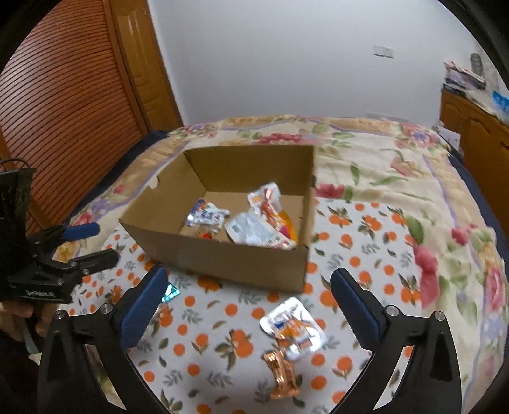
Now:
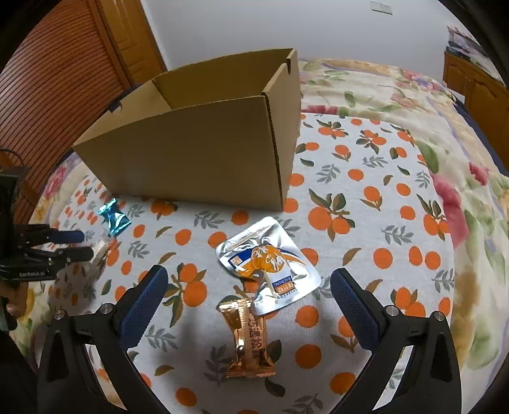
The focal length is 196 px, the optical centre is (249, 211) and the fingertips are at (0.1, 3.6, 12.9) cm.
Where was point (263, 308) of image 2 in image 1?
[292, 356]
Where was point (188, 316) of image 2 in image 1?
[240, 364]
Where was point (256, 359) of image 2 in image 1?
[289, 385]
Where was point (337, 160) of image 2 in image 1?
[342, 249]
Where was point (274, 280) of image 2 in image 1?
[299, 340]
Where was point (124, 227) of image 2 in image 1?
[174, 296]
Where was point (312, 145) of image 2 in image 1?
[324, 235]
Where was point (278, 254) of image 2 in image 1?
[301, 324]
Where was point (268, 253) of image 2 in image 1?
[295, 324]
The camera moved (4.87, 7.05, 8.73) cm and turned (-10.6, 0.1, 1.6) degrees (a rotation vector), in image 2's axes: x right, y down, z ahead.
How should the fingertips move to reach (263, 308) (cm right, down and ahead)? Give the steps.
Match in image 1: (292, 356)
Lens distortion: too large to triangulate
Depth by eye ≈ 14.0 cm
Right of the camera ≈ 1.1 cm
Down from the camera ≈ 7.6 cm
Offset = (right, down, depth) - fingertips = (1.1, 7.6, 14.0) - (0.1, 3.6, 12.9) = (1.0, 4.0, 1.1) cm
Is that point where the fingertips would close? no
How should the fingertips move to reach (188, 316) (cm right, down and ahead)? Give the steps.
Match in image 1: (240, 364)
Lens distortion: too large to triangulate
Depth by eye ≈ 15.4 cm
Right of the camera ≈ -5.5 cm
Down from the camera ≈ 9.6 cm
Offset = (right, down, depth) - fingertips = (-5.5, 9.6, 15.4) - (0.1, 3.6, 12.9) = (-5.6, 6.0, 2.5) cm
Is that point where the fingertips would close? no
